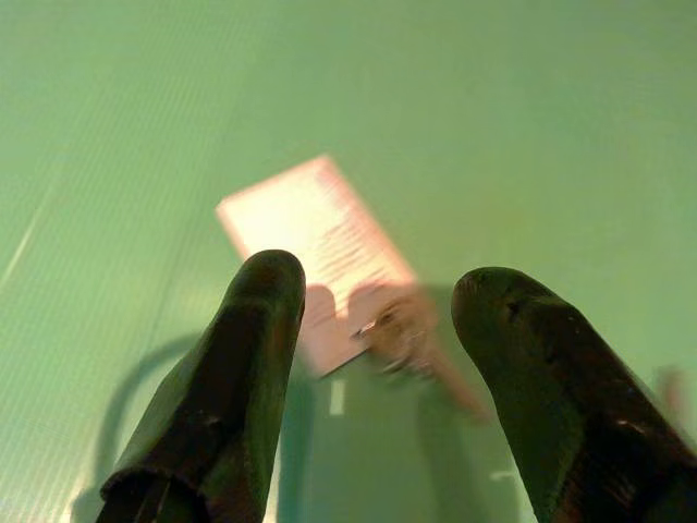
Q: What's the camera's distance to the white tag at (x=316, y=245)?
A: 15 centimeters
Q: Does the surface at (x=596, y=186) or the surface at (x=81, y=496) sit farther from the camera?
A: the surface at (x=596, y=186)
Q: Using depth, how far is the surface at (x=161, y=233) from the white tag at (x=316, y=245)?
A: 5 centimeters
Q: depth from camera for the surface at (x=630, y=223)
A: 17 centimeters
